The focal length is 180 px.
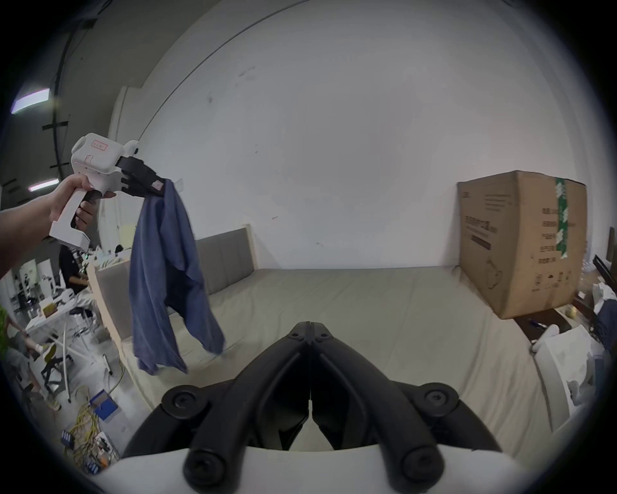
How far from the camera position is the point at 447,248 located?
912mm

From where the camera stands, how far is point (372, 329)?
0.549m

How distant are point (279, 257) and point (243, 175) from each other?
29.55 inches

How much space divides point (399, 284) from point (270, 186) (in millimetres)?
1092

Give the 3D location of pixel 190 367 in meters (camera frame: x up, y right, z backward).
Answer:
(-0.391, -0.385, -0.432)

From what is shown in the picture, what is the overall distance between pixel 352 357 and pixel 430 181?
1.146 m

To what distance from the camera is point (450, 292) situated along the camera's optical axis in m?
0.633

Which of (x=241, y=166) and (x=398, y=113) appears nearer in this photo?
(x=398, y=113)

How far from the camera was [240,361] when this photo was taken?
0.473 meters

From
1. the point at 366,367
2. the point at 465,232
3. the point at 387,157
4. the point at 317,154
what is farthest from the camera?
the point at 317,154

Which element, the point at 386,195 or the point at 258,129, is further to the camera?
the point at 258,129

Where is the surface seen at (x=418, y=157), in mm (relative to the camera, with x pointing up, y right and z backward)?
(529, 649, -863)

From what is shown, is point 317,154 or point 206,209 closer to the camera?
point 317,154

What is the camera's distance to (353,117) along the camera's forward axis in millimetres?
951

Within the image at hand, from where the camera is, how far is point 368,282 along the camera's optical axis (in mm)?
919

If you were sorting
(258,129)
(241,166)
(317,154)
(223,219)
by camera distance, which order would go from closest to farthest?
(317,154) → (258,129) → (241,166) → (223,219)

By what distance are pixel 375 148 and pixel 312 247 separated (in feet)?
2.563

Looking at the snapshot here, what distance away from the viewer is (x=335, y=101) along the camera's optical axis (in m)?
0.961

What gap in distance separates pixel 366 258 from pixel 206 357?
40.28 inches

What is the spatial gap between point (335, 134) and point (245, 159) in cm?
77.2

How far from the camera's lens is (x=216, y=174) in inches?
59.98

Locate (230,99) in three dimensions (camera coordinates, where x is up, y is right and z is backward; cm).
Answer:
(141.0, -73.9, -126.8)

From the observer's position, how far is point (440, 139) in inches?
30.25
